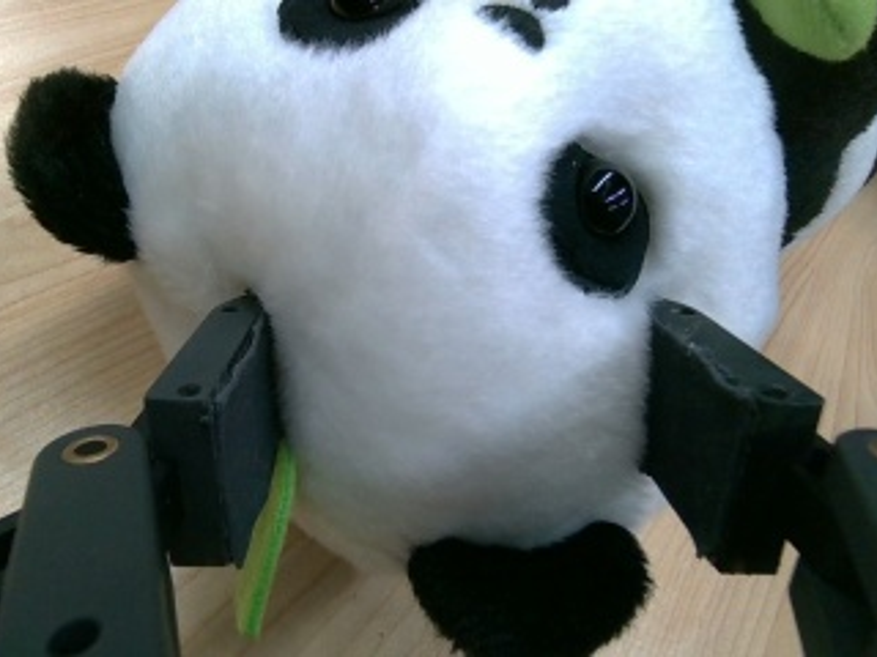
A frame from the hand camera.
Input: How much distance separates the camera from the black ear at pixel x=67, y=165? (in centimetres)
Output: Looks like 9.5 centimetres.
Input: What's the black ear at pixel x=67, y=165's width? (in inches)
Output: About 0.7 inches across.
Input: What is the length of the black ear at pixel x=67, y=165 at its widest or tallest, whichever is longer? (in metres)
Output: Around 0.028 metres long.
